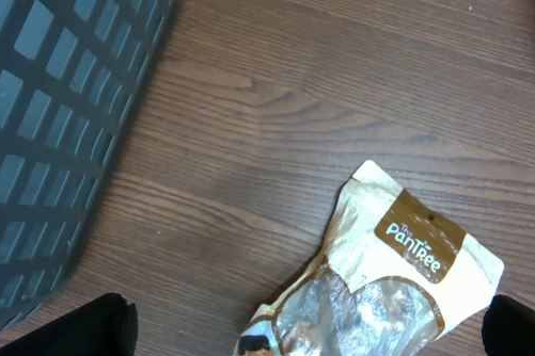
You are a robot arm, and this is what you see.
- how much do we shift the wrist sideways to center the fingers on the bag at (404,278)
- 8.8 centimeters to the right
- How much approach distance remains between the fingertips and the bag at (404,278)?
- about 15.5 centimeters
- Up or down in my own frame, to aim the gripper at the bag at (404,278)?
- down
